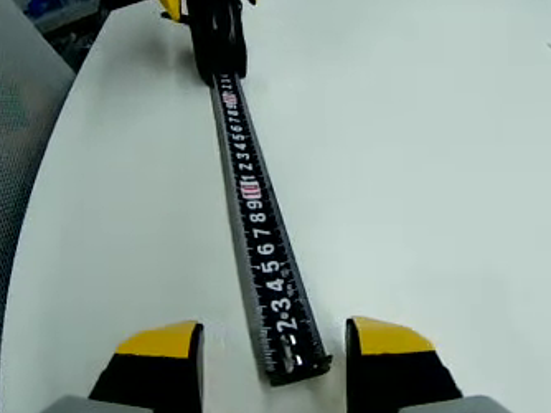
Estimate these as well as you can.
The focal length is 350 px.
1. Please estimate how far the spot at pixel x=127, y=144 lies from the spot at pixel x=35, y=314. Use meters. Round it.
Straight line: 0.14 m.
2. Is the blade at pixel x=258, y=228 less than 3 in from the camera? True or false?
false
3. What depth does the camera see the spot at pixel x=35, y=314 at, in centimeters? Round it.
I'd say 16 cm.
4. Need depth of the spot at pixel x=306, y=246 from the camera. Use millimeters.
Estimated at 179 mm.
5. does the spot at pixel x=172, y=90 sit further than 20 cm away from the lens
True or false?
true
